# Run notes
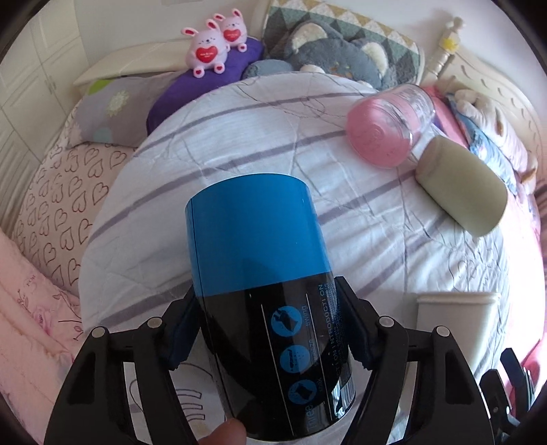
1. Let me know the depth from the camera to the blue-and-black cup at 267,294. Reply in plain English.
The camera is 0.067 m from the blue-and-black cup at 267,294.
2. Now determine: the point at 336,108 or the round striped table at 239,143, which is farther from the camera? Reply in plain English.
That would be the point at 336,108.
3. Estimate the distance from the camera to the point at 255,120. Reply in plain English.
About 0.180 m from the camera.
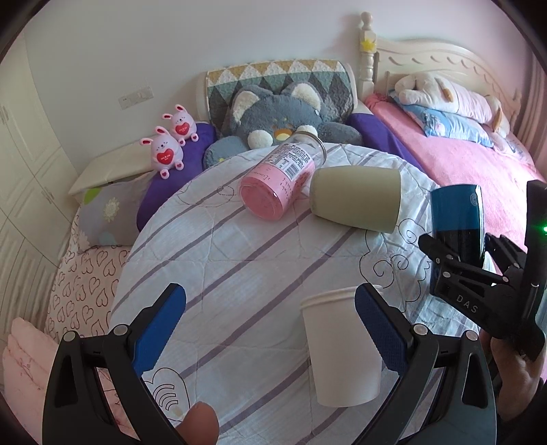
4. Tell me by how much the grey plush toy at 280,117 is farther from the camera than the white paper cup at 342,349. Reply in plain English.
The gap is 0.622 m.
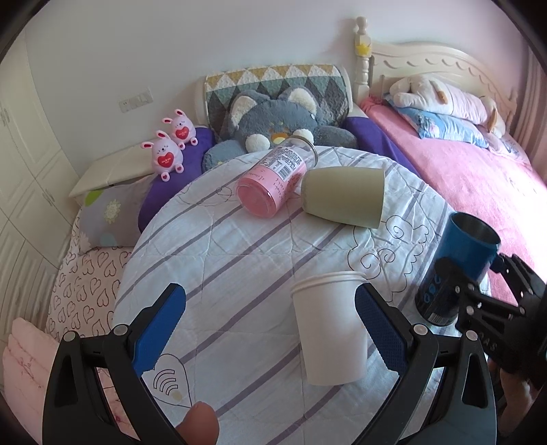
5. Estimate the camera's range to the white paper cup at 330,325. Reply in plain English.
The depth is 0.149 m.
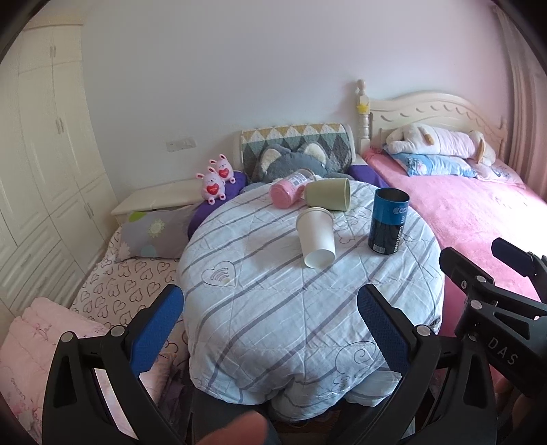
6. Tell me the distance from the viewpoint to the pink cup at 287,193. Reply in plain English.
Its depth is about 0.506 m.
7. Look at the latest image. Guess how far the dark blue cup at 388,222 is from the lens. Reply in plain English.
Somewhere near 0.313 m.
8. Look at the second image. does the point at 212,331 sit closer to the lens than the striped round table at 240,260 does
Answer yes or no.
Yes.
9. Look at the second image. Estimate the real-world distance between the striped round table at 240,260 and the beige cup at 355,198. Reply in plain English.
Roughly 0.149 m in a straight line.
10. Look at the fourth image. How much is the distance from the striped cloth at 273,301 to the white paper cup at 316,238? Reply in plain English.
It comes to 0.125 m.
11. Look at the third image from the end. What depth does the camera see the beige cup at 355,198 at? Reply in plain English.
0.214 m or so.
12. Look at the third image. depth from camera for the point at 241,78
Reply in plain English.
I'd estimate 0.816 m.
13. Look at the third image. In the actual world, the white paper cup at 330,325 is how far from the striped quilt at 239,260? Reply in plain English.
approx 0.144 m
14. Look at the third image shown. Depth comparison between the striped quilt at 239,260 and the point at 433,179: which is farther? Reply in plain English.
the point at 433,179
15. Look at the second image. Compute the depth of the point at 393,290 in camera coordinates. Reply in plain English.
Maybe 0.195 m.
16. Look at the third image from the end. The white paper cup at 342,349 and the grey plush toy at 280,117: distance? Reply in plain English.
Just about 0.806 m.
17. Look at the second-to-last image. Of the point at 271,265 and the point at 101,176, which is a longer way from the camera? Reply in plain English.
The point at 101,176 is the farther one.
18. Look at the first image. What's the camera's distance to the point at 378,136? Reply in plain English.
Maybe 0.155 m.
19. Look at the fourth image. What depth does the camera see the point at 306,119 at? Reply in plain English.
Roughly 1.280 m.
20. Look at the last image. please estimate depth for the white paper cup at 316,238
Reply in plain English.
The camera is 0.346 m from the white paper cup at 316,238.
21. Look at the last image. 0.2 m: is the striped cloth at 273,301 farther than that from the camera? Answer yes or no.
Yes.
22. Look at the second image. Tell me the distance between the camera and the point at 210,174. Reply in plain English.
Around 0.357 m.
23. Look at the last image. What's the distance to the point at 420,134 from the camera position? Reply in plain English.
0.978 m or so.
